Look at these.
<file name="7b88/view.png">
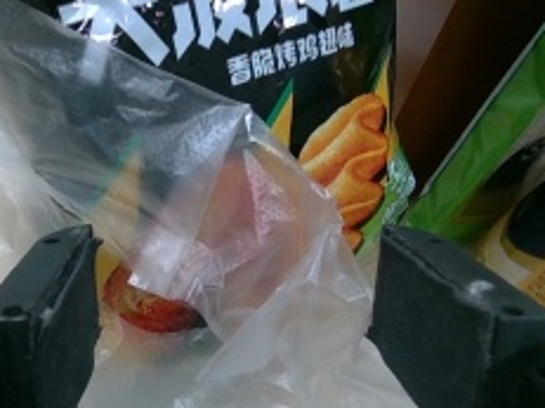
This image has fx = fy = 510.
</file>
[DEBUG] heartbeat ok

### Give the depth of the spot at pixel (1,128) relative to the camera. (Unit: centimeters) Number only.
9.6

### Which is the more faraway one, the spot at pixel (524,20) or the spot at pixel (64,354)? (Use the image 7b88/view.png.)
spot at pixel (524,20)

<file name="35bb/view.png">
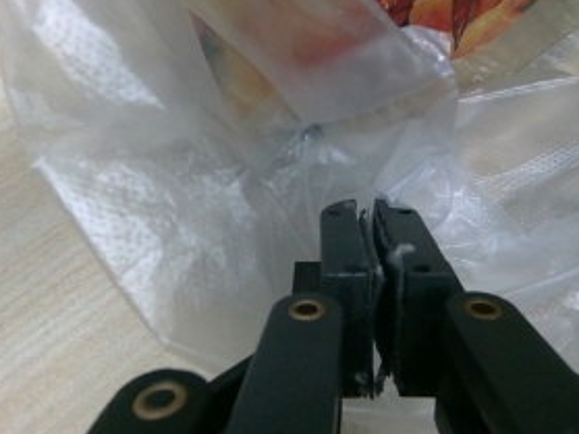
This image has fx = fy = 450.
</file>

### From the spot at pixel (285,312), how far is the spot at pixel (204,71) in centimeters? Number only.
8.4

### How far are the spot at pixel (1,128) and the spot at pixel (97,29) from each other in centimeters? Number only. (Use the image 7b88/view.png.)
2.8

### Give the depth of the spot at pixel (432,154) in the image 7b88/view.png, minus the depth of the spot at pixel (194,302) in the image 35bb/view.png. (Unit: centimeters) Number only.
15.4

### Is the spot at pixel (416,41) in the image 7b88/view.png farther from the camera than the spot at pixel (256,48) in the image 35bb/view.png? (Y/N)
Y

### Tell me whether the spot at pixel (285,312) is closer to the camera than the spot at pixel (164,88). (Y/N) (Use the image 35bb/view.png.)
Y

